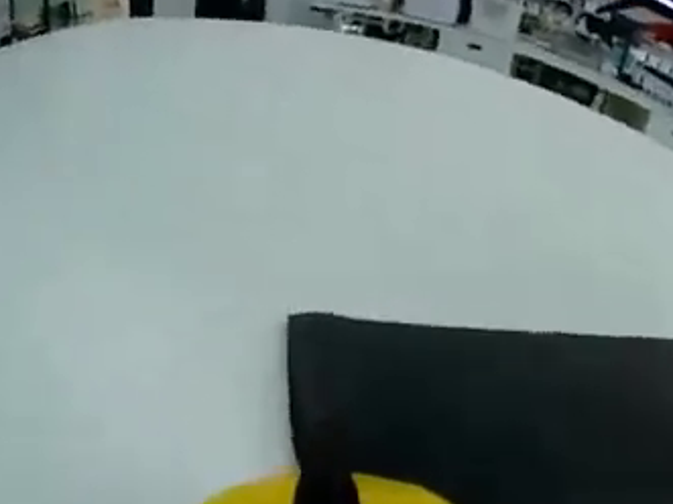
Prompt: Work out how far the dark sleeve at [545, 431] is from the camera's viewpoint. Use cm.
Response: 14.4

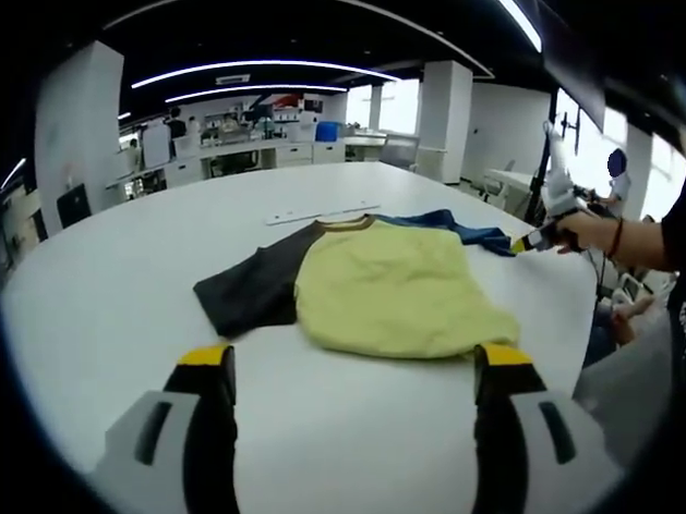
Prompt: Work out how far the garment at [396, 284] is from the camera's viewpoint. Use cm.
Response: 31.4

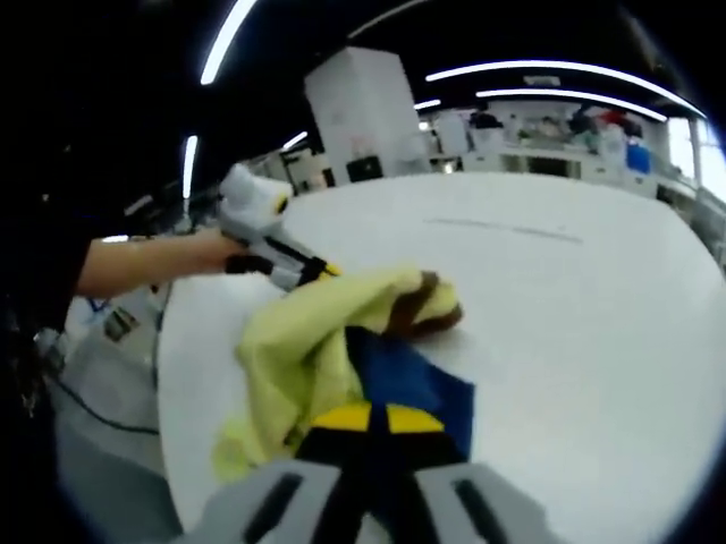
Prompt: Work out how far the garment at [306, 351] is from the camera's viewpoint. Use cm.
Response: 13.6

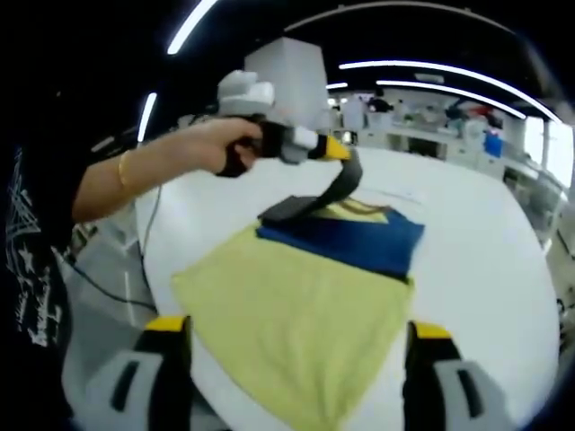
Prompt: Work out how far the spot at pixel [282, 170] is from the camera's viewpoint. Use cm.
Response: 77.8

